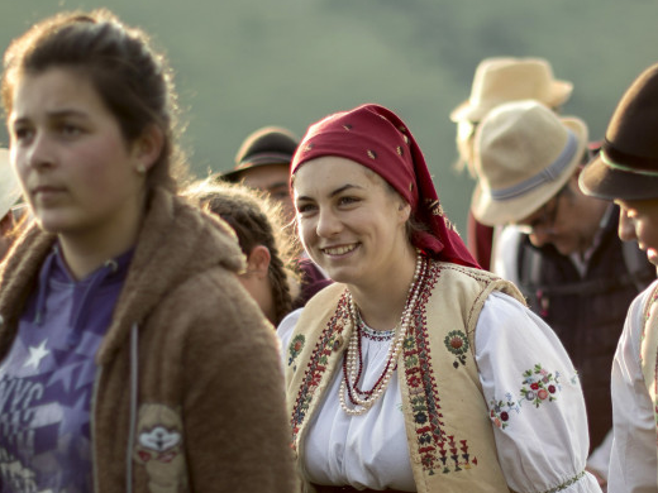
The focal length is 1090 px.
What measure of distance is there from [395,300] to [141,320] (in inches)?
43.2

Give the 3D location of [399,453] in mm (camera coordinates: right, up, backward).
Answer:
(173, -505, -2678)

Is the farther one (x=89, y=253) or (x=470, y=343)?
(x=470, y=343)

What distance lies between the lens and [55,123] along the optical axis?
1936mm

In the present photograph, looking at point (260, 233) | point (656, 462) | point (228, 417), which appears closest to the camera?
point (228, 417)

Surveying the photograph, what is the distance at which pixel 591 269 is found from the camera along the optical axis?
4741mm

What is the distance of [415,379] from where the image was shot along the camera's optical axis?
270cm

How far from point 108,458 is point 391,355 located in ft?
3.49

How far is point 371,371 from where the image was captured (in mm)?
2852

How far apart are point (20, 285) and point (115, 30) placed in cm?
51

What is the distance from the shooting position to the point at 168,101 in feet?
6.78

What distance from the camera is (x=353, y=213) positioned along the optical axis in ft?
9.02

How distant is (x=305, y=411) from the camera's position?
2899 millimetres

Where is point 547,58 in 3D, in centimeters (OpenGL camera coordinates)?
(775, 670, -3823)

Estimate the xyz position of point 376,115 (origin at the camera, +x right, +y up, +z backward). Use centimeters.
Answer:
(13, 34, -288)

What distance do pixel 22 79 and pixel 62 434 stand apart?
2.03 feet

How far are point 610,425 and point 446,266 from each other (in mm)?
2004

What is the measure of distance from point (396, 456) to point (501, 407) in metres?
0.29

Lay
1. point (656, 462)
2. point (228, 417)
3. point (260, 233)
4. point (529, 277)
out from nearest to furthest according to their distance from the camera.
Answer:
point (228, 417) → point (656, 462) → point (260, 233) → point (529, 277)

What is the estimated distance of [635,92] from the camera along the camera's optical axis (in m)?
2.22

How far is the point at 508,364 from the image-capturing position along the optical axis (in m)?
2.66

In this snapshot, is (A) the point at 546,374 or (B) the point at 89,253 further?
(A) the point at 546,374

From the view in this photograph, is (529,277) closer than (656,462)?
No
